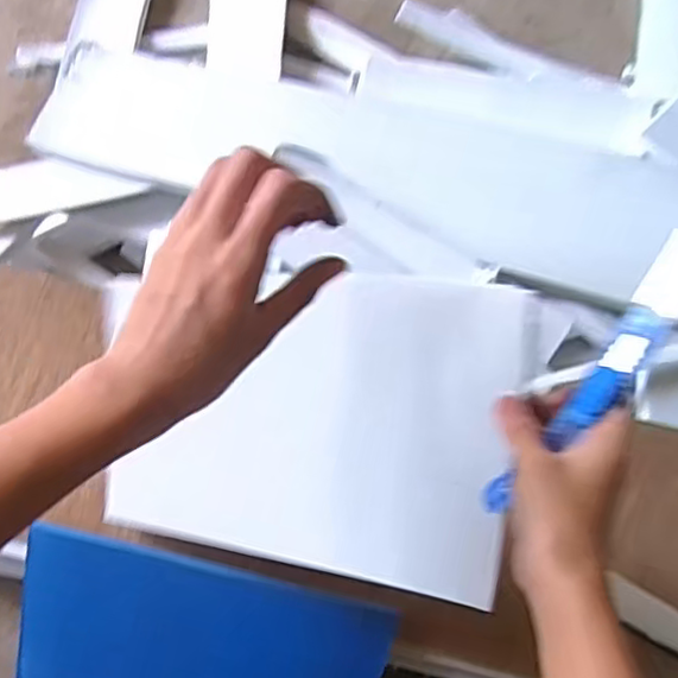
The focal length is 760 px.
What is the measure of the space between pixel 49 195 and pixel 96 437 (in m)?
0.488

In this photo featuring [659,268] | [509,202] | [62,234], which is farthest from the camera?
[509,202]

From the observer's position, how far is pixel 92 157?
75.7cm

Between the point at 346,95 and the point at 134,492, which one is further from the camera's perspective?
the point at 346,95

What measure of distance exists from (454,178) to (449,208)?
34 mm

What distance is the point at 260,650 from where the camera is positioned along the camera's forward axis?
0.567 meters

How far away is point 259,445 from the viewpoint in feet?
1.721

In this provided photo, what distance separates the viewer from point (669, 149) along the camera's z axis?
2.673 feet

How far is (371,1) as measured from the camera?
97.0cm

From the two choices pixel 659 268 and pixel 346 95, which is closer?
pixel 659 268

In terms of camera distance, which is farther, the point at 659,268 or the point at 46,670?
the point at 46,670

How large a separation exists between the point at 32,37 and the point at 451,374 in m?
0.713

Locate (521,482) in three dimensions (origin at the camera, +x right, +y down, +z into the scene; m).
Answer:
(0.093, 0.077, 0.404)

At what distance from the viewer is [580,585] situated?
1.192 feet

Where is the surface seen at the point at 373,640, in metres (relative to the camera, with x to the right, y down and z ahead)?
(0.025, 0.224, 0.541)

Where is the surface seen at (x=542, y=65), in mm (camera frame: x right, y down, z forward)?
(201, -274, 887)

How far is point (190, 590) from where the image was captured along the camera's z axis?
0.568m

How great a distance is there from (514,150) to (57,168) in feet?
1.504

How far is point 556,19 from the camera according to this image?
3.226 ft

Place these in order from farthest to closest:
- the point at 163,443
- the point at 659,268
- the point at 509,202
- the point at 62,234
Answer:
the point at 509,202
the point at 62,234
the point at 163,443
the point at 659,268

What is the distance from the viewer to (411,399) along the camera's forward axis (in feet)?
1.545

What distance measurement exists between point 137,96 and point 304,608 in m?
0.541

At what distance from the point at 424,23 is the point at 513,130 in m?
0.155
